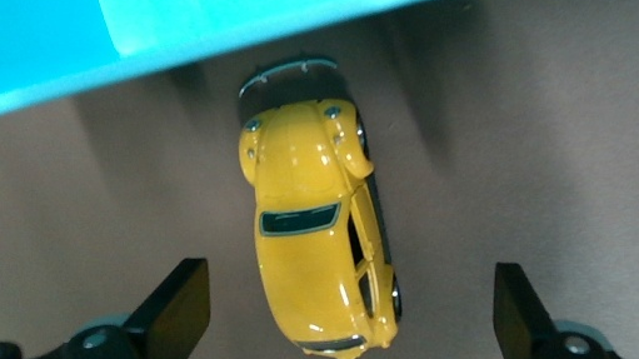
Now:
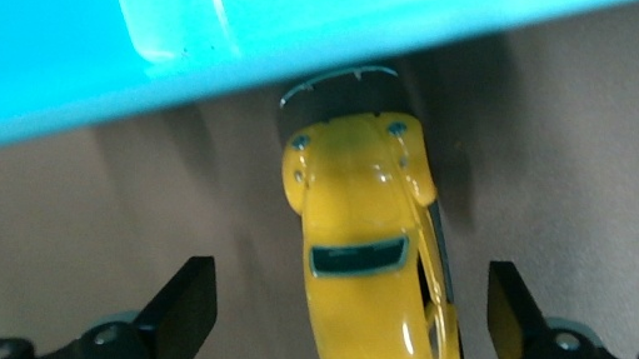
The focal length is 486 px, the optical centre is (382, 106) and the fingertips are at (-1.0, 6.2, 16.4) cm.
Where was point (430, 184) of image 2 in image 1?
[363, 159]
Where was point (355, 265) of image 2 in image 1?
[296, 227]
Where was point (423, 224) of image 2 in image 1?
[357, 192]
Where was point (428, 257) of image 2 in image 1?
[360, 220]
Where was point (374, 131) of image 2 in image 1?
[314, 115]
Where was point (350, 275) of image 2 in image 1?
[291, 234]
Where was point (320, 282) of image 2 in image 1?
[268, 241]
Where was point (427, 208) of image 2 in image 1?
[363, 179]
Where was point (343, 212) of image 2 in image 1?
[286, 182]
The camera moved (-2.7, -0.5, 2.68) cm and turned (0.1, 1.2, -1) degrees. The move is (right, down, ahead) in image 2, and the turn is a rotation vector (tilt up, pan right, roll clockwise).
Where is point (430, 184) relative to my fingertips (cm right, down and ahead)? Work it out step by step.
Same point in image 1: (363, 159)
Lens distortion: small
Corrected for the turn = (363, 159) rotated by (-0.1, -1.2, 1) degrees = (352, 159)
Disparity in x = 352 - 430 = -78 px
Pixels from centre = 352 - 382 = -30 px
Depth = (focal length * move right - pixels from centre * move ahead) / disparity = (486 * (-2.7) - (-30) * 2.68) / (-78) = (-1312.2 - (-80.4)) / (-78) = -1231.8 / (-78) = 15.8 cm
Right of the camera = (x - centre x) * depth / focal length = (430 - 382) * 15.8 / 486 = 1.6 cm
Down from the camera = (y - centre y) * depth / focal length = (184 - 106) * 15.8 / 486 = 2.5 cm
From the fingertips = (right, down, depth) - fingertips = (1.6, 2.5, 15.8) - (-1.0, 6.2, 16.4) = (2.6, -3.7, -0.6) cm
Between the fingers? no
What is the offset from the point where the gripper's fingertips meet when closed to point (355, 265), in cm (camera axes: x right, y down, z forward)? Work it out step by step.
Same point in image 1: (296, 227)
Lens distortion: small
Corrected for the turn = (296, 227) rotated by (-0.1, -1.2, 1) degrees = (283, 227)
Disparity in x = 283 - 355 = -72 px
Pixels from centre = 283 - 382 = -99 px
Depth = (focal length * move right - pixels from centre * move ahead) / disparity = (486 * (-2.7) - (-99) * 2.68) / (-72) = (-1312.2 - (-265.32)) / (-72) = -1046.88 / (-72) = 14.5 cm
Right of the camera = (x - centre x) * depth / focal length = (355 - 382) * 14.5 / 486 = -0.8 cm
Down from the camera = (y - centre y) * depth / focal length = (265 - 106) * 14.5 / 486 = 4.7 cm
From the fingertips = (right, down, depth) - fingertips = (-0.8, 4.7, 14.5) - (-1.0, 6.2, 16.4) = (0.2, -1.5, -1.9) cm
Between the fingers? maybe
